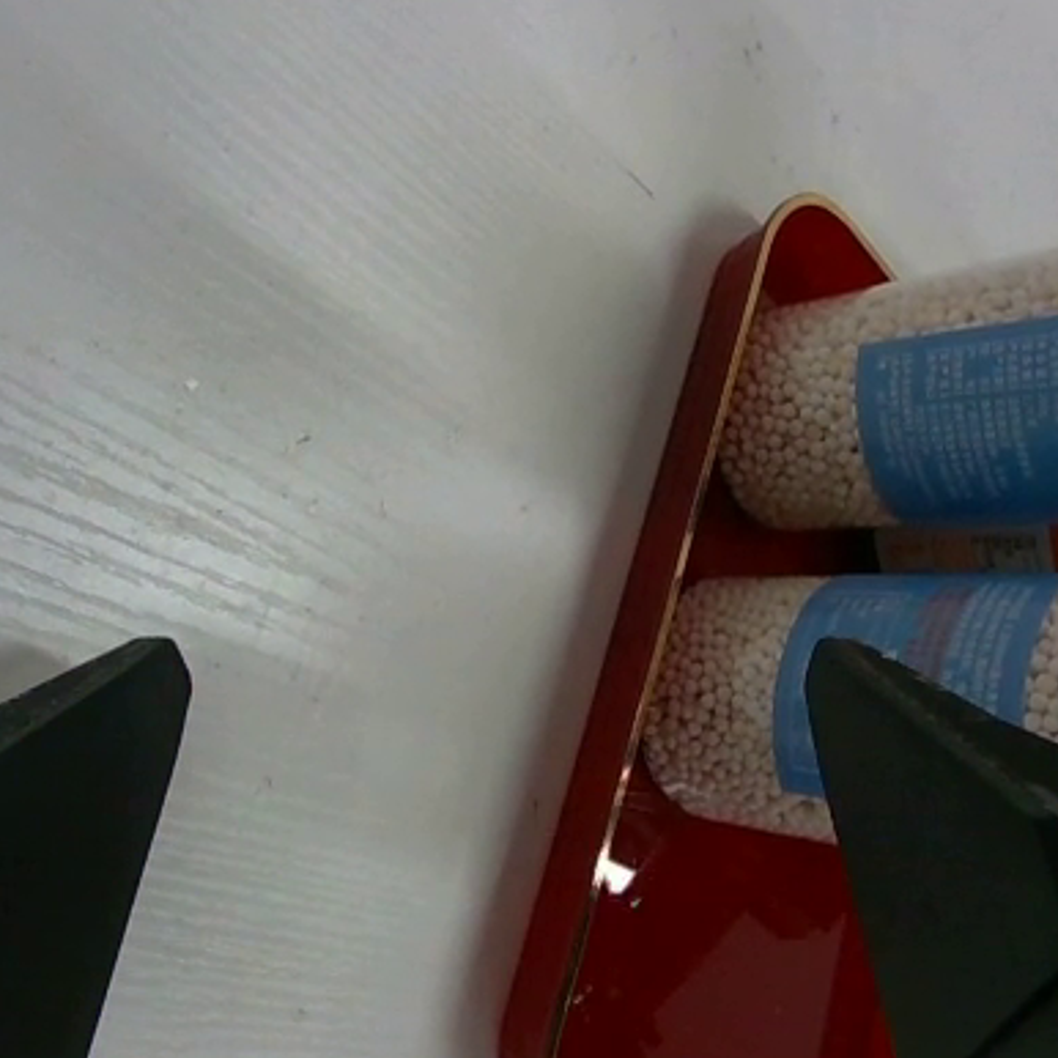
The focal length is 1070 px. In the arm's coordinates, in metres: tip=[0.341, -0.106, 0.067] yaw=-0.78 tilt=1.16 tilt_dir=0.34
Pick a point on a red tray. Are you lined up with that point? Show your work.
Red tray: pixel (694, 1029)
Going straight down, the gripper lands at: (281, 659)
Gap right in the image ≈ 0.118 m
Gap up in the image ≈ -0.093 m
Image right, in the arm's axes = (cos(yaw), sin(yaw)) = (cos(-0.78), sin(-0.78)) = (0.711, -0.703)
Image up, in the arm's axes = (-sin(yaw), cos(yaw)) = (0.703, 0.711)
Move = gap right × image right + gap up × image up = 0.118 × (0.711, -0.703) + (-0.093) × (0.703, 0.711) = (0.019, -0.149) m
Target = tip + move = (0.341, -0.106) + (0.019, -0.149) = (0.360, -0.255) m
Distance to move = √(0.019² + (-0.149)²) = 0.150 m
Lined up (within 0.02 m)? 0.150 ≥ 0.02, so no
